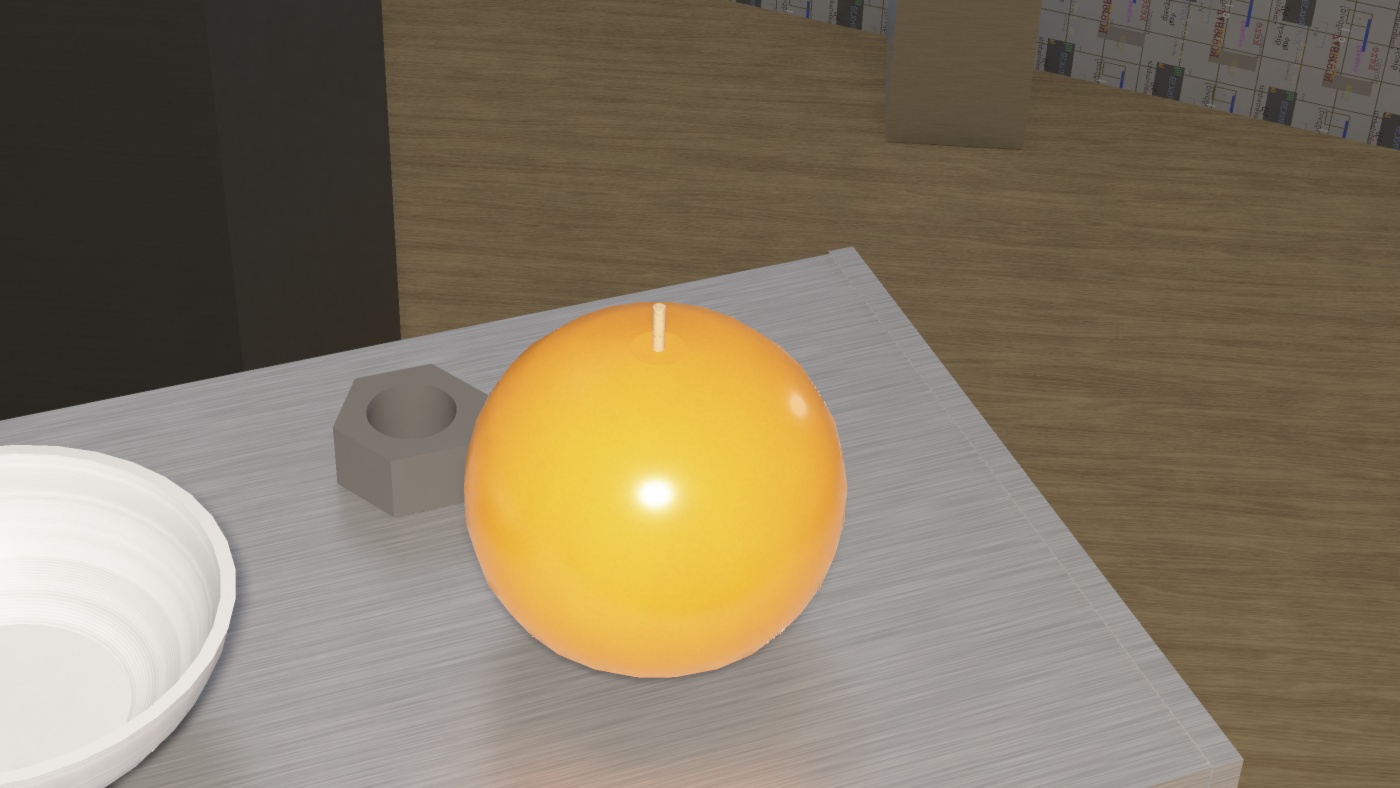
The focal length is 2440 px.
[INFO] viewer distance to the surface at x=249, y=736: 0.50 m
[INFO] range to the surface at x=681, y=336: 0.49 m
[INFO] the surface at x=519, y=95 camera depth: 3.37 m
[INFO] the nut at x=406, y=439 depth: 0.55 m
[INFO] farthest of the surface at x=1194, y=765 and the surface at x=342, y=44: The surface at x=342, y=44
